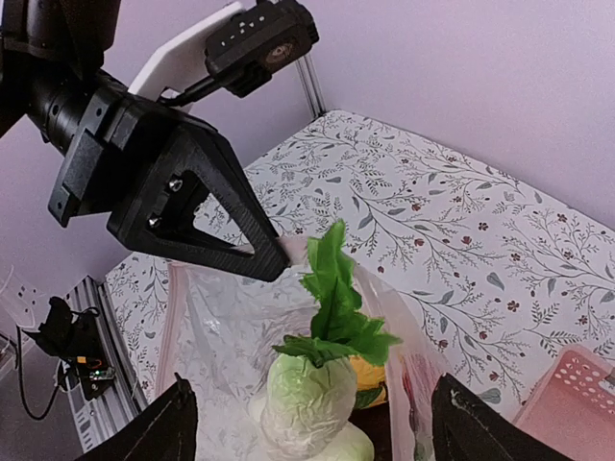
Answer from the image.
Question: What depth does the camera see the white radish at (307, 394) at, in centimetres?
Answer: 13.5 centimetres

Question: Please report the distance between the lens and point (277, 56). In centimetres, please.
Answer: 14.3 centimetres

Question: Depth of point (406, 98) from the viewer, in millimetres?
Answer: 618 millimetres

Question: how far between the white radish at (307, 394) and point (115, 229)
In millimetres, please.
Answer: 123 millimetres

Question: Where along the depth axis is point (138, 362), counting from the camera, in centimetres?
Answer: 46.0 centimetres

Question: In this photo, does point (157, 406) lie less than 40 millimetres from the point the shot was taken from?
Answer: No

